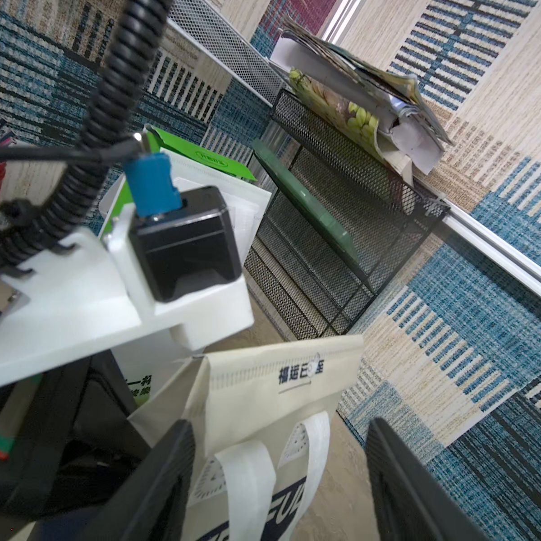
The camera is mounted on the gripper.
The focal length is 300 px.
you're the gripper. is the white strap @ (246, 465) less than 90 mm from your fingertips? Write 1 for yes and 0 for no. 1
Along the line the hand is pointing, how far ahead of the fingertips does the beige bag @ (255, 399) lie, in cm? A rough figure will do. About 3 cm
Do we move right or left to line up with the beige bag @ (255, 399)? Left
